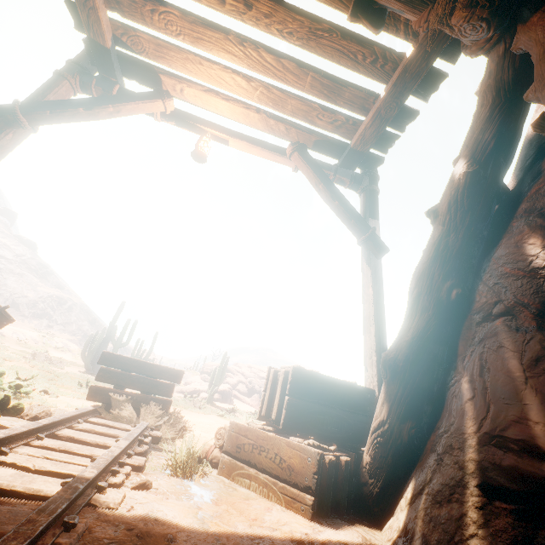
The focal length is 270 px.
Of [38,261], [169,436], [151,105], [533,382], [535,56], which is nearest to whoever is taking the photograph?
[533,382]

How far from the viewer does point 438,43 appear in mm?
2805

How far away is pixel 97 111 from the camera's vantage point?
356cm

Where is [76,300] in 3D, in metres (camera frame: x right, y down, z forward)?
(-37.73, 5.32, 52.38)

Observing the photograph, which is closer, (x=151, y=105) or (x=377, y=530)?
(x=377, y=530)

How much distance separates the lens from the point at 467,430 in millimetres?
1770

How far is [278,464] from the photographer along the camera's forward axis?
228 centimetres

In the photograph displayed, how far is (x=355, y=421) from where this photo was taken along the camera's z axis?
2857 mm

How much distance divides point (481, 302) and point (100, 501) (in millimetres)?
2832

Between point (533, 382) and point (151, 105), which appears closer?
point (533, 382)

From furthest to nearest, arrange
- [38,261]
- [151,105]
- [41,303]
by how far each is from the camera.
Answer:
[38,261] → [41,303] → [151,105]

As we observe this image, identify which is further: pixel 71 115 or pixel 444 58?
pixel 71 115

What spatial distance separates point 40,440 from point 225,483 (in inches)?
61.2

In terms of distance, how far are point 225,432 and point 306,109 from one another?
4.34 metres

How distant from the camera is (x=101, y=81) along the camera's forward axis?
395 centimetres

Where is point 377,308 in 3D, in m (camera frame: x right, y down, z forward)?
(1.37, 0.47, 3.56)

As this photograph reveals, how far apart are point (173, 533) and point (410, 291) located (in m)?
2.41

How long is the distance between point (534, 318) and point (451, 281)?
64 cm

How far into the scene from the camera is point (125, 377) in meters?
3.85

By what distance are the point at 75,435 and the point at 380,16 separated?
477 centimetres

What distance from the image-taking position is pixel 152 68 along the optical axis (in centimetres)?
385

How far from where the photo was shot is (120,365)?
3.88 meters

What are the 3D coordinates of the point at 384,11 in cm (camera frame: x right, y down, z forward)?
(102, -238, 248)
